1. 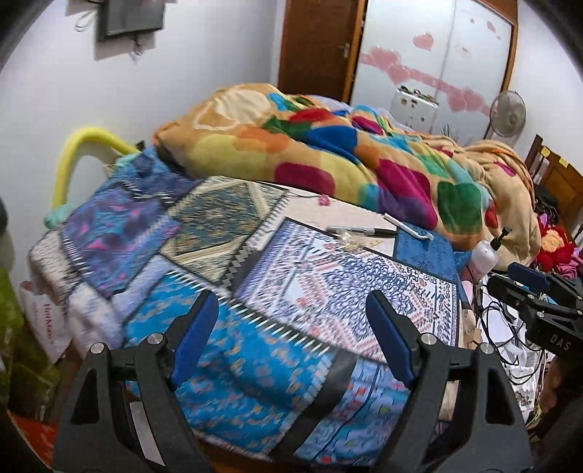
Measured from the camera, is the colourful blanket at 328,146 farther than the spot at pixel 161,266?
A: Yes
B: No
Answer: A: Yes
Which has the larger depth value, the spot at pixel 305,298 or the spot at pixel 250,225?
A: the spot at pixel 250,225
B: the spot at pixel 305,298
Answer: A: the spot at pixel 250,225
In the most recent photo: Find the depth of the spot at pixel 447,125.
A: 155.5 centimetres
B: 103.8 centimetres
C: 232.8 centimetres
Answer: A: 155.5 centimetres
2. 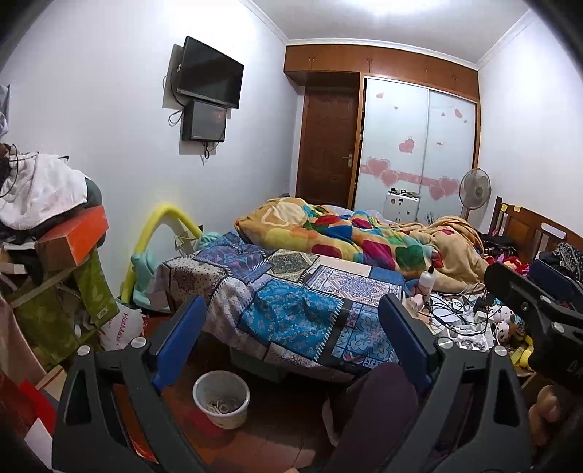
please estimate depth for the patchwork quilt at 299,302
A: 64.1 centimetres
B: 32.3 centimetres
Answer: A: 64.1 centimetres
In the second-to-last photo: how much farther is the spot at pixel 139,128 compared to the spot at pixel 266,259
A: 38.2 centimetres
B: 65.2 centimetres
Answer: B: 65.2 centimetres
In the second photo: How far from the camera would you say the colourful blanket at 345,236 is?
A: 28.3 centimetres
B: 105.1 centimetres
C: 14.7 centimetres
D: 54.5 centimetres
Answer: B: 105.1 centimetres
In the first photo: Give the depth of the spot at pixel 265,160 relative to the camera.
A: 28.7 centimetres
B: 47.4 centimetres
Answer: B: 47.4 centimetres
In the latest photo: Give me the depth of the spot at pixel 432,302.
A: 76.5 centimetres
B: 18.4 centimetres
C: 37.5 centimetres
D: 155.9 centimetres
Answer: A: 76.5 centimetres
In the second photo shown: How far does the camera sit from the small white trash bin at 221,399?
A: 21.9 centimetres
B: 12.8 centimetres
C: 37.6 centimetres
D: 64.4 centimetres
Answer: D: 64.4 centimetres
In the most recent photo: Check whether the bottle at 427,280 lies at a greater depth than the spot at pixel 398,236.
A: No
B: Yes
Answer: A: No
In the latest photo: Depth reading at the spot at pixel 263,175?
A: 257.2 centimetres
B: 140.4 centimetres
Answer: A: 257.2 centimetres
